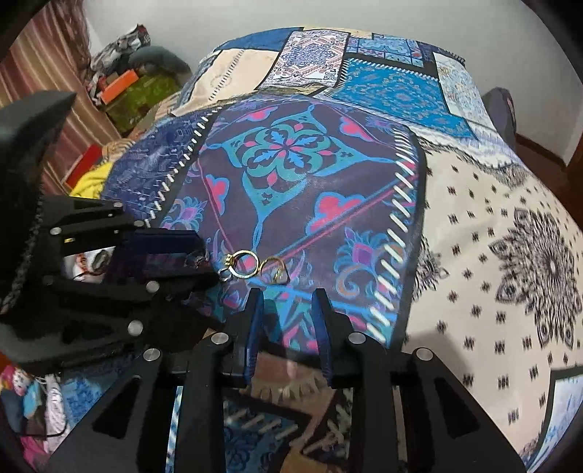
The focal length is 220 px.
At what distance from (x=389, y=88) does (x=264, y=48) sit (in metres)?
0.352

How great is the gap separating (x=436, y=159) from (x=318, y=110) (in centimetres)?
11.9

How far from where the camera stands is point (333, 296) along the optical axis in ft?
0.422

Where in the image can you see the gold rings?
[243,262]

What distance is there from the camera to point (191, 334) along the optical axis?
126 mm

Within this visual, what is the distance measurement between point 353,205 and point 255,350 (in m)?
0.103

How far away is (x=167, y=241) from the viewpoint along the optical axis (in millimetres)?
141

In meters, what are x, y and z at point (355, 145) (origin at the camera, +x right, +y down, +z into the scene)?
(0.054, -0.073, 0.155)

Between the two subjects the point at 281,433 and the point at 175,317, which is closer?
the point at 281,433

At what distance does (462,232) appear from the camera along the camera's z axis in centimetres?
11.1

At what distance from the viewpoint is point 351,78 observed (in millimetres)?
361

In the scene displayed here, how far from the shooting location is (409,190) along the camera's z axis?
0.131 metres

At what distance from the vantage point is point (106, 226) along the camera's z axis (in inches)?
4.39

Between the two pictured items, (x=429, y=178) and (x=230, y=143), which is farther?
(x=230, y=143)

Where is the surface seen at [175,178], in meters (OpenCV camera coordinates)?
(-0.104, -0.059, 0.192)

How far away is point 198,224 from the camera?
16.6cm

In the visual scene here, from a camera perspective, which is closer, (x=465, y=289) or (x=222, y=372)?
(x=222, y=372)

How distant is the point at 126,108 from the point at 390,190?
1.711 m
